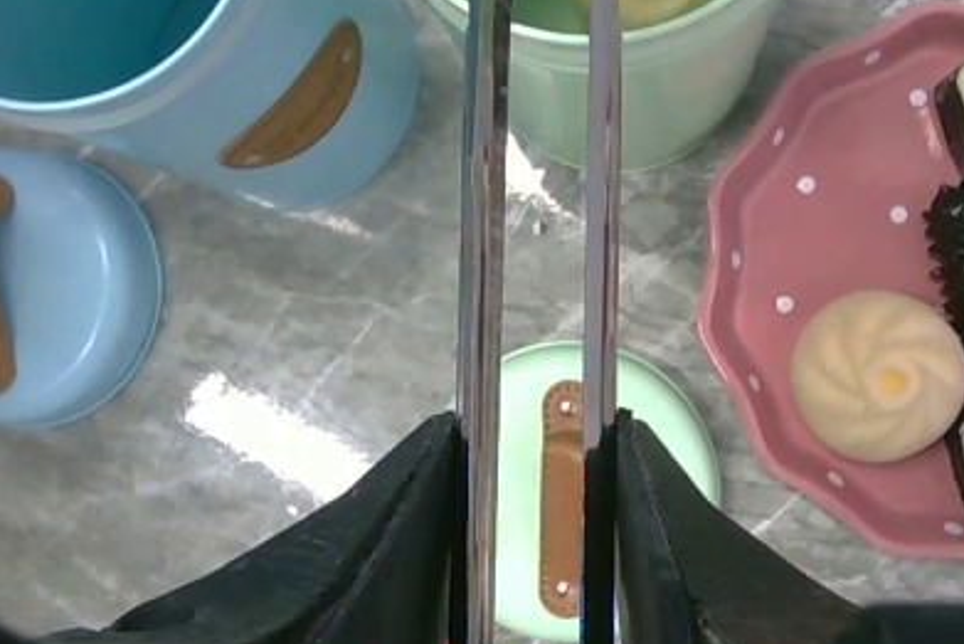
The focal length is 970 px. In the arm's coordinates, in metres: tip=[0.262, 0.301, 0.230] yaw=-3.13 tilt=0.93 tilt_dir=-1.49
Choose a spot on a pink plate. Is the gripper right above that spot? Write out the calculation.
Pink plate: pixel (822, 198)
Spot straight below the gripper: (616, 396)
Error right in the image ≈ 0.076 m
Error up in the image ≈ 0.072 m
Image right, in the arm's axes = (cos(yaw), sin(yaw)) = (cos(-3.13), sin(-3.13)) = (-1.000, -0.012)
Image up, in the arm's axes = (-sin(yaw), cos(yaw)) = (0.012, -1.000)
Move = error right * image right + error up * image up = 0.076 * (-1.000, -0.012) + 0.072 * (0.012, -1.000) = (-0.075, -0.073) m
New position = tip + move = (0.262, 0.301) + (-0.075, -0.073) = (0.187, 0.228) m
Length of the move = sqrt((-0.075)^2 + (-0.073)^2) = 0.105 m
Lined up (within 0.02 m)? 0.105 >= 0.02, so no
